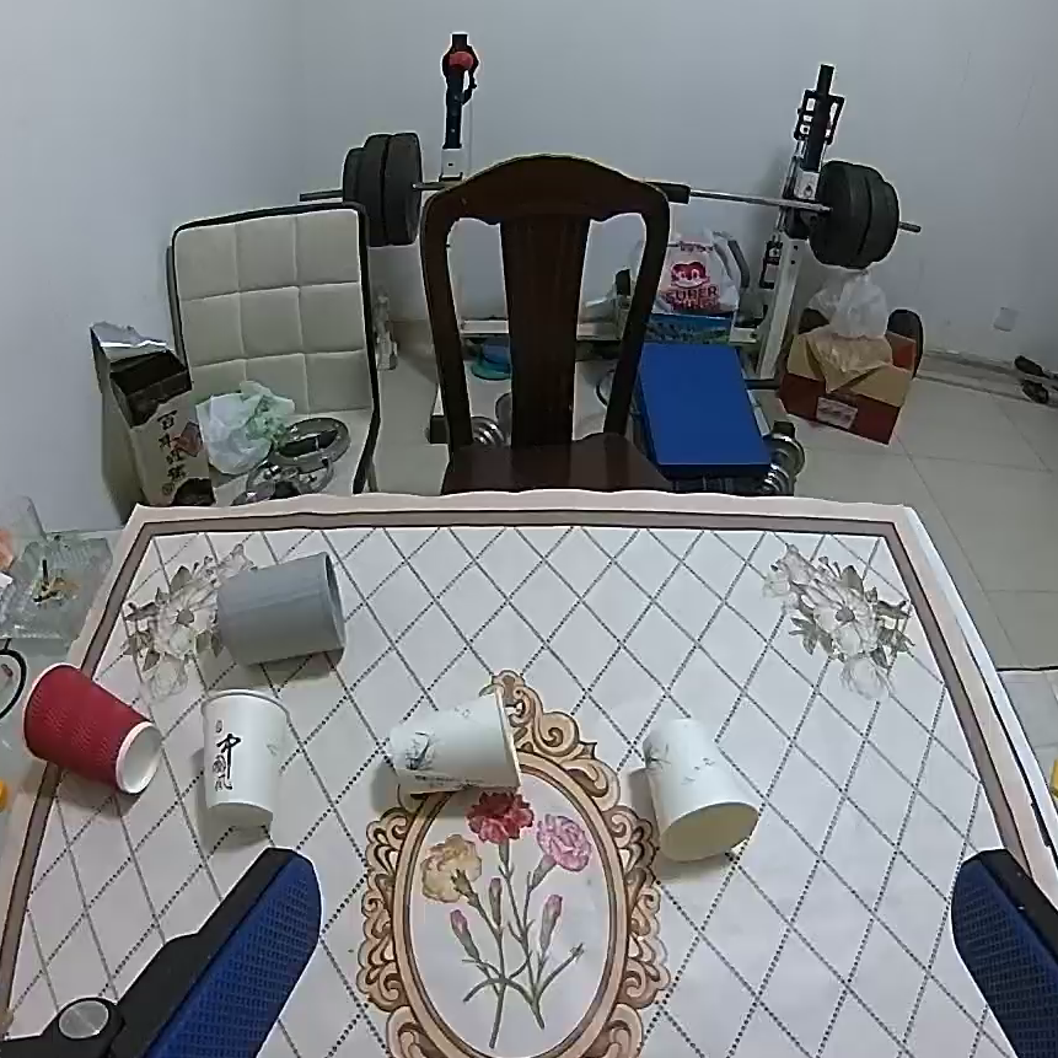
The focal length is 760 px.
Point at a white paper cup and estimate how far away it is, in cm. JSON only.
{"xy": [705, 815], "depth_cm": 51.3}
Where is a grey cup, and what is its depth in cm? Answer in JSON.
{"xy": [283, 610], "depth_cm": 57.7}
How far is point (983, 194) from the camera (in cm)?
212.0
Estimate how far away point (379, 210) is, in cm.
165.0
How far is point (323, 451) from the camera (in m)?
1.291
